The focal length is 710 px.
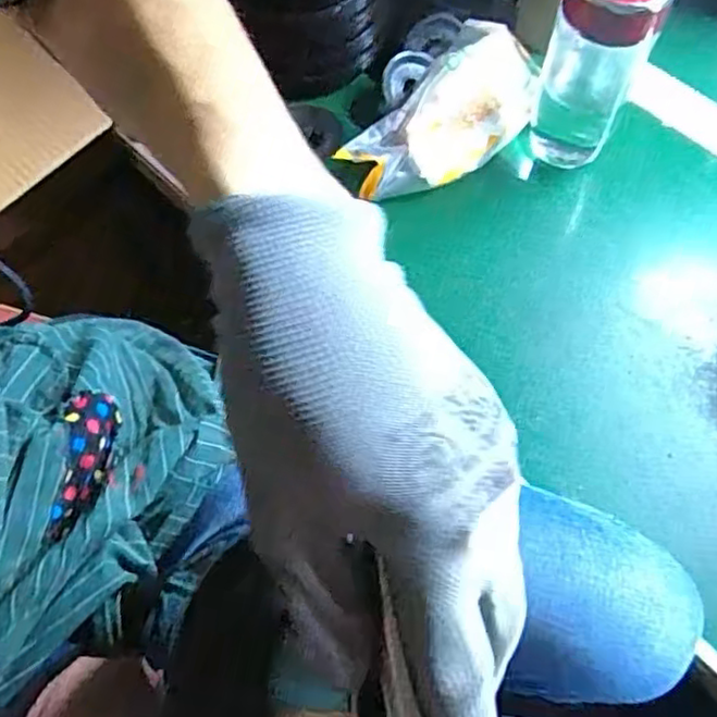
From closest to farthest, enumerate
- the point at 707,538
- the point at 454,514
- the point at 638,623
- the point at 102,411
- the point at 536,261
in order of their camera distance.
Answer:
the point at 454,514 < the point at 638,623 < the point at 102,411 < the point at 707,538 < the point at 536,261

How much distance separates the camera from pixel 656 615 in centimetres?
36.6

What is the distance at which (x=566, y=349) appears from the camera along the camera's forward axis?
537 millimetres

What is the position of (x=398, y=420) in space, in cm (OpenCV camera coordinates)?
(1.1, 1.7, 19.3)

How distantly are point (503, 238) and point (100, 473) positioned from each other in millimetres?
341

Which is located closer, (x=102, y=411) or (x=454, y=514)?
(x=454, y=514)

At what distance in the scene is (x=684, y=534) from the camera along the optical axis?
490mm

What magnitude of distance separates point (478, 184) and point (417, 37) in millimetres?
147

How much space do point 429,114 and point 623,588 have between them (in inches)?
14.86

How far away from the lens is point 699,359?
53.5 cm

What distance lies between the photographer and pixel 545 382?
0.531 m

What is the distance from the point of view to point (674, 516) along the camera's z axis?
49.4 cm

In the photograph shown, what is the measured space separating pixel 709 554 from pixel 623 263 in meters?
0.222

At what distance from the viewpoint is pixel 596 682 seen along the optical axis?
1.227 ft

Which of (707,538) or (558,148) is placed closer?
(707,538)

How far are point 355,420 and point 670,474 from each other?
15.33 inches

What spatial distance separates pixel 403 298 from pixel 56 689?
34.0 centimetres

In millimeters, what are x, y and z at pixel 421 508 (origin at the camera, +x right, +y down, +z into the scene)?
(16, 39, 187)

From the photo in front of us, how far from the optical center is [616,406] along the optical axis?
52.5cm

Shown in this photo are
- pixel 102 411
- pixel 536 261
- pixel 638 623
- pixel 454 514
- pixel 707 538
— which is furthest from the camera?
pixel 536 261

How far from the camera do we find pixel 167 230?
0.660 m

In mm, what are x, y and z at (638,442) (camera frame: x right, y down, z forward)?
(200, 60, 516)

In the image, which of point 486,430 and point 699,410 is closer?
point 486,430
